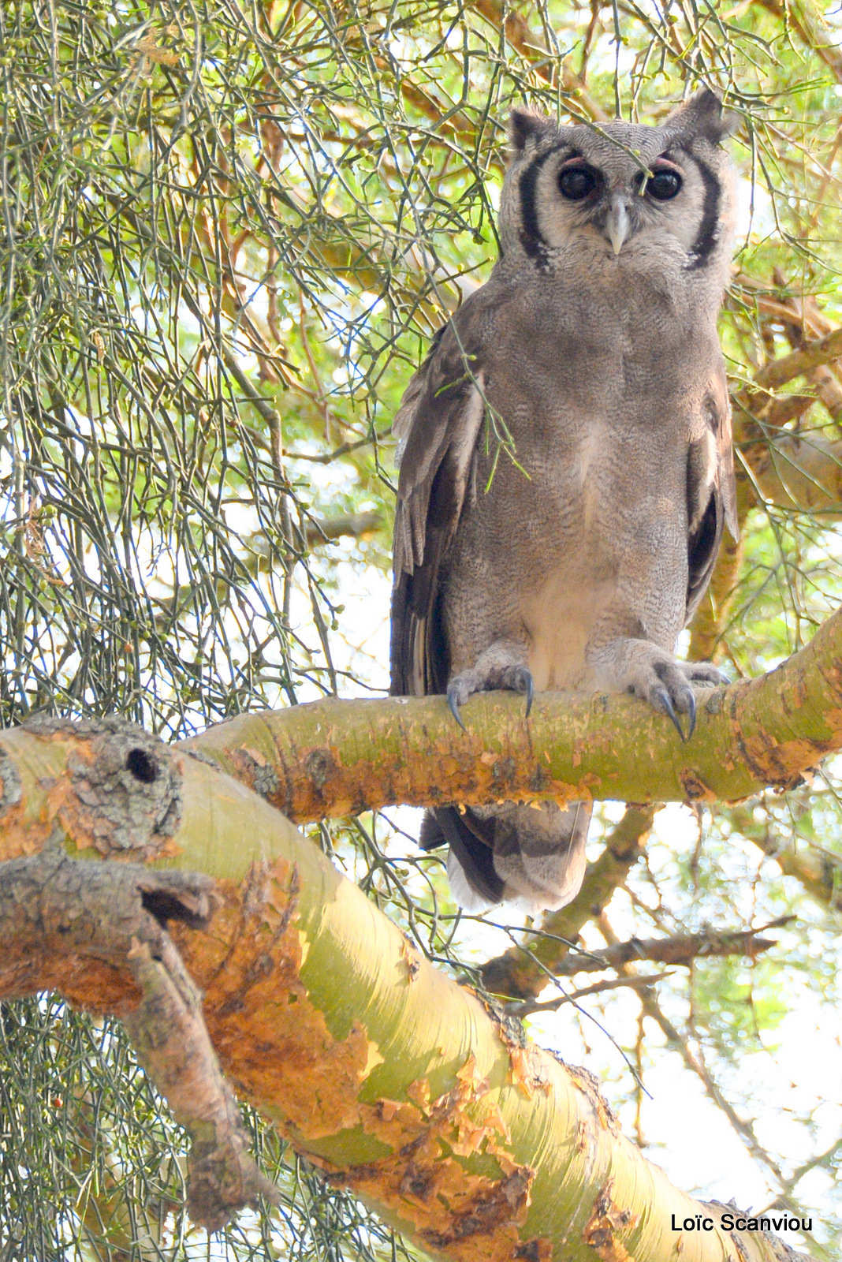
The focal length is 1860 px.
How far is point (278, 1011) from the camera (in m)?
0.962
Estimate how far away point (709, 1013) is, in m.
1.680
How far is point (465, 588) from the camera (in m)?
1.448
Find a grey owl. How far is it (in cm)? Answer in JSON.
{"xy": [574, 467], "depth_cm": 139.1}
